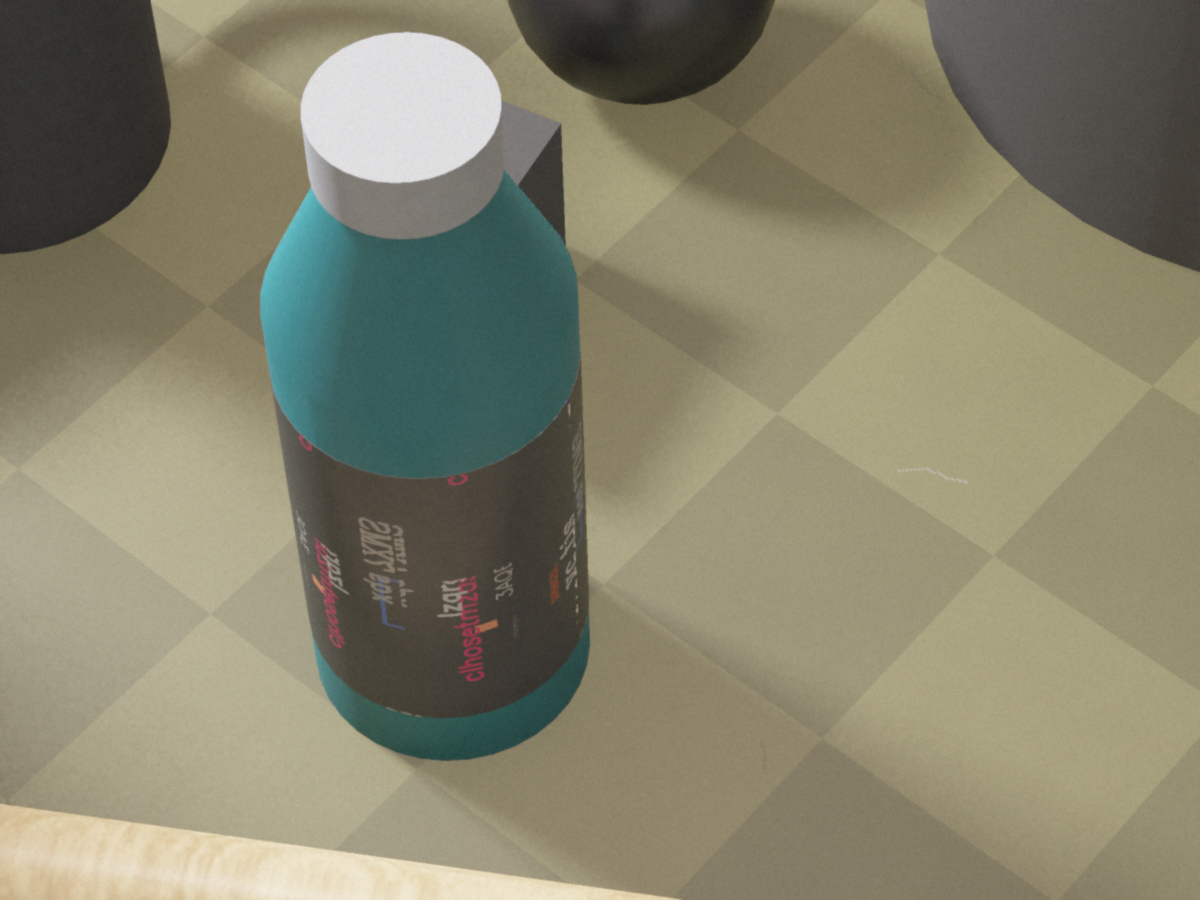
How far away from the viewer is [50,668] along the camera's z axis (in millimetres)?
607

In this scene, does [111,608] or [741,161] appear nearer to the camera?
[111,608]

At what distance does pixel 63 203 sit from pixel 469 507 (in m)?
0.165

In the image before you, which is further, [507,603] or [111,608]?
[111,608]

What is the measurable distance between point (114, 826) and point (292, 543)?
0.081 meters

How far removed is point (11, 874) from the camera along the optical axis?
55.4 cm

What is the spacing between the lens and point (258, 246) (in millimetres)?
666

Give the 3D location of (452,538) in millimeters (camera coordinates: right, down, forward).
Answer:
(-24, 15, 537)

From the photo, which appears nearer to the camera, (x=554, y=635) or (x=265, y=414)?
(x=554, y=635)

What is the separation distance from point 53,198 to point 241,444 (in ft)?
0.218

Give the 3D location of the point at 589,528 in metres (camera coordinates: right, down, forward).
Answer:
(-0.002, 0.015, 0.624)

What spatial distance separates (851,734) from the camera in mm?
596

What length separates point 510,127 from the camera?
2.081 ft

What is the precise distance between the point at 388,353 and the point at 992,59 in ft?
0.661

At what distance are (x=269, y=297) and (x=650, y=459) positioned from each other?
0.131 m

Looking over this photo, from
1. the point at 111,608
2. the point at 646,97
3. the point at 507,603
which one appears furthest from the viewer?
the point at 646,97

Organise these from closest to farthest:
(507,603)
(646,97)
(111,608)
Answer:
(507,603) → (111,608) → (646,97)

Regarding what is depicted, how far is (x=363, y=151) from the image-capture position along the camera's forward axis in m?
0.484

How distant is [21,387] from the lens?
2.119ft

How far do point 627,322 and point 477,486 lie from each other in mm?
132

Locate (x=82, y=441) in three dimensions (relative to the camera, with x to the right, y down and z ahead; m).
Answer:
(-0.101, -0.002, 0.638)

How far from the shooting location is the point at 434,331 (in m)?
0.503

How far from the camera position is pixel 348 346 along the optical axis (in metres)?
0.506
